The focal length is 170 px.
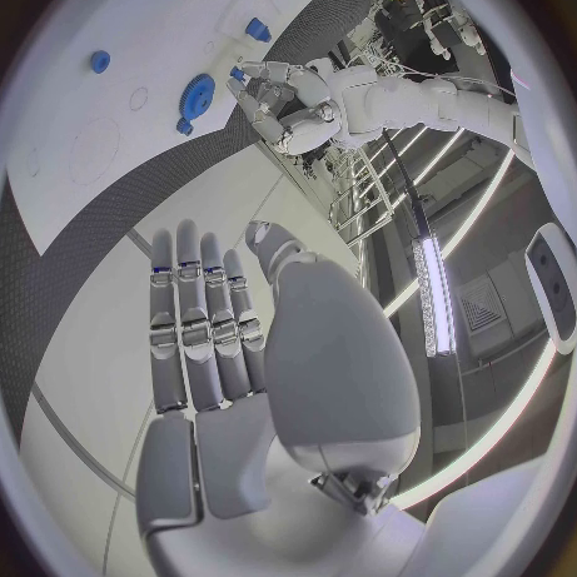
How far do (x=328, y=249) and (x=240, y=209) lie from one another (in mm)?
635

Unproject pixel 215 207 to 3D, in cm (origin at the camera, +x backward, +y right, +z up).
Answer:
(-85.1, -40.4, 36.7)

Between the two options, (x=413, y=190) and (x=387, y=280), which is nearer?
(x=413, y=190)

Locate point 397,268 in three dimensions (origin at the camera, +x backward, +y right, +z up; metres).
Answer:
(-1.929, 1.415, 0.210)

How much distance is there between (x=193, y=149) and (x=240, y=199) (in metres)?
0.70

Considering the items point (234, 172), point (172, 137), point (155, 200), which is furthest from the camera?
point (234, 172)

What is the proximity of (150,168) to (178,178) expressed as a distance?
0.369 ft

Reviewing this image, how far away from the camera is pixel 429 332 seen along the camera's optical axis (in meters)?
0.45

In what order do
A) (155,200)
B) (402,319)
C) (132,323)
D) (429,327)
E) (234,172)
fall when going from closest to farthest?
1. (155,200)
2. (429,327)
3. (132,323)
4. (234,172)
5. (402,319)

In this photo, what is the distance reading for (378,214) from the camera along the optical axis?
2.33 m

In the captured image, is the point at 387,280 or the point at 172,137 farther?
the point at 387,280

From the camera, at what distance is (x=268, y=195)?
1005mm

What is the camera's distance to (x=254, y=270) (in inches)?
37.29

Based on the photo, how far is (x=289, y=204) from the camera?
1060 millimetres

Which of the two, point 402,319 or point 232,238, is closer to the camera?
point 232,238

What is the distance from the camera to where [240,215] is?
92.9 centimetres

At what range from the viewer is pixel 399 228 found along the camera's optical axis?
2.08 m

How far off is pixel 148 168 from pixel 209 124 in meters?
0.14

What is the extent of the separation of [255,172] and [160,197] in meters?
0.83

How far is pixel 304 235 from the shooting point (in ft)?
3.60

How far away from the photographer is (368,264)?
90.34 inches

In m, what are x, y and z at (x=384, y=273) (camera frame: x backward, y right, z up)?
(-2.059, 1.296, 0.163)

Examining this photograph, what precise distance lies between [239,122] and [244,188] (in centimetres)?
63.0
